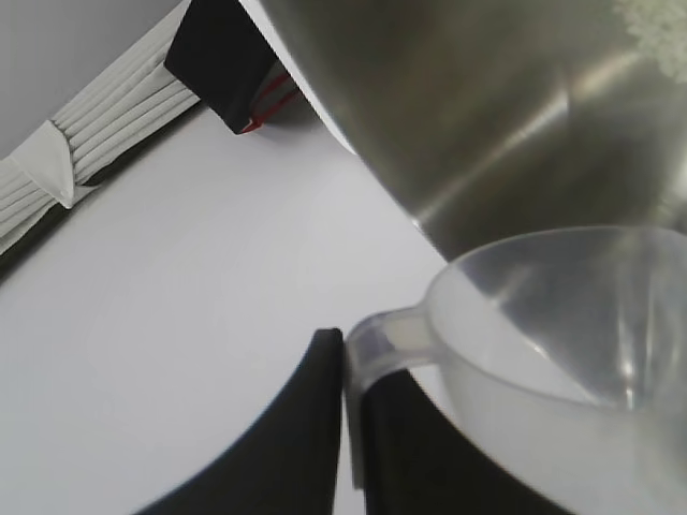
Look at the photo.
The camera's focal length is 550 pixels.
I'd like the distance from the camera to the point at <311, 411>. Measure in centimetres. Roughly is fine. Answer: 9 cm.
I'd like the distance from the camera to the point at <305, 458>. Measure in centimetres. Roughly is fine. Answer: 7 cm.
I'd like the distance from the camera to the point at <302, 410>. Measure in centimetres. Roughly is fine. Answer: 9 cm.
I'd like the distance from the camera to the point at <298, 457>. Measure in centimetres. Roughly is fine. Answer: 7 cm.
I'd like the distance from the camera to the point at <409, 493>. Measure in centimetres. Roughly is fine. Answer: 6 cm.
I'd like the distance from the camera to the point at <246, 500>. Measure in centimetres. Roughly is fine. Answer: 6 cm.
